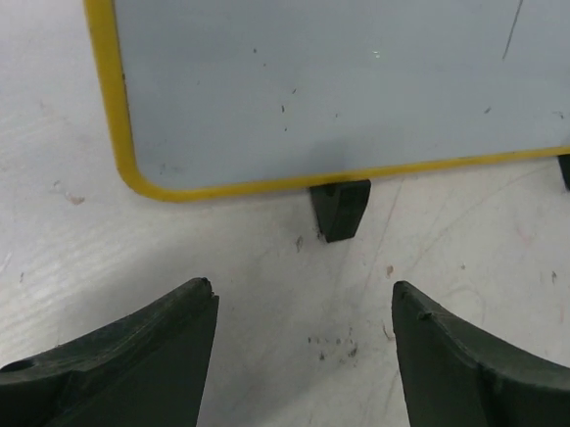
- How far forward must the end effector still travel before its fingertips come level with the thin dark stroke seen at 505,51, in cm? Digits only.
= 5.7
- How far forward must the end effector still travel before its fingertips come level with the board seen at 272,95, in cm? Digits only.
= 2.8
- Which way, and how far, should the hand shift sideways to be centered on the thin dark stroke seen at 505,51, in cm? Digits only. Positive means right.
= +6.8
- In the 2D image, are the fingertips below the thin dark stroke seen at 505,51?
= yes
